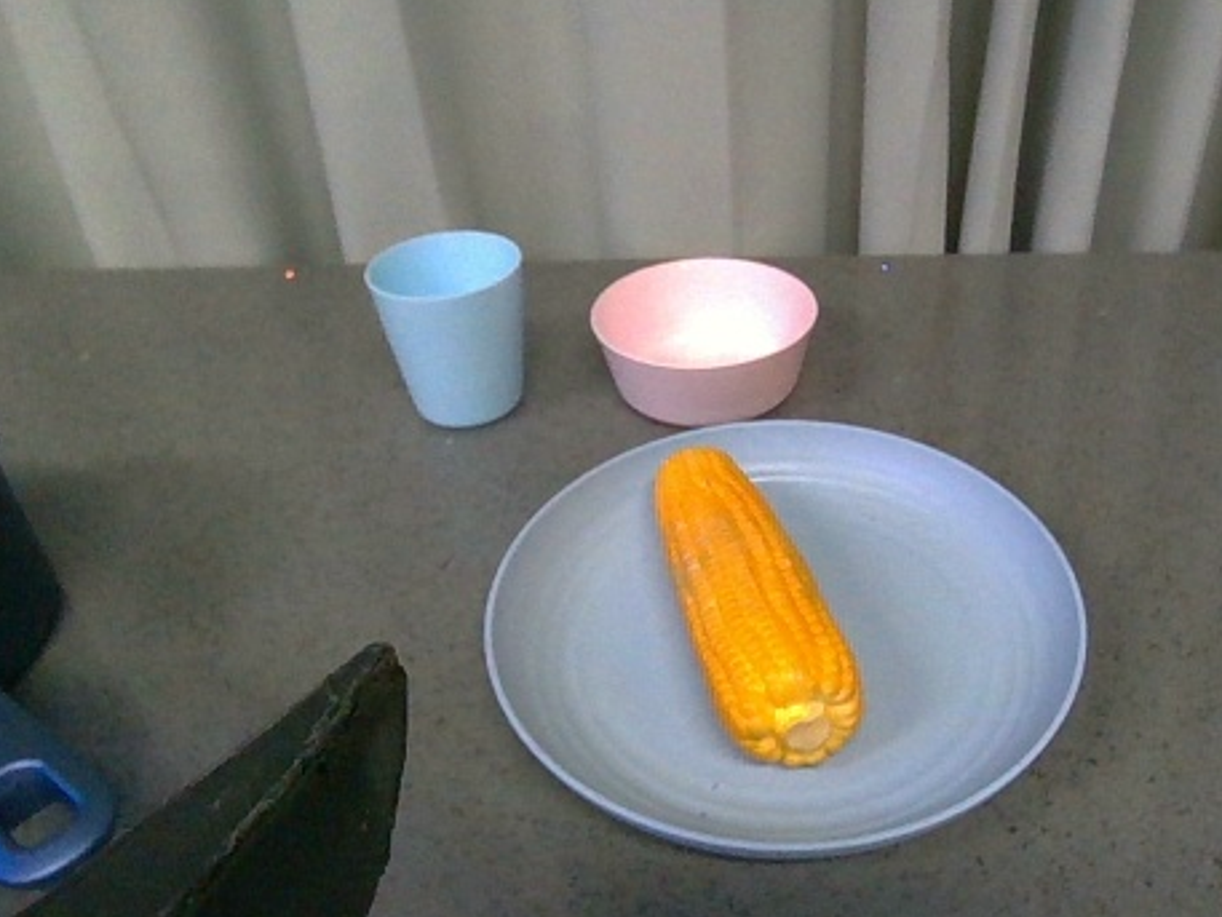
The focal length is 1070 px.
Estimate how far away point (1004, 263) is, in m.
0.716
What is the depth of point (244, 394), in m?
0.585
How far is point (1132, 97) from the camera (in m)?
0.682
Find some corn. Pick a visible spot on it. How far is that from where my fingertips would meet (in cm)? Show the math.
Where the fingertips would meet: at (838, 668), depth ≈ 10.0 cm
Corn: at (774, 656), depth ≈ 35.1 cm
Ahead = object depth - fingertip depth = 35.1 - 10.0 = 25.1 cm
Right of the fingertips ≈ -0.2 cm
Down from the fingertips ≈ 5.2 cm
Distance = √(ahead² + right² + down²) = √(25.1² + (-0.2)² + 5.2²) = 25.6 cm
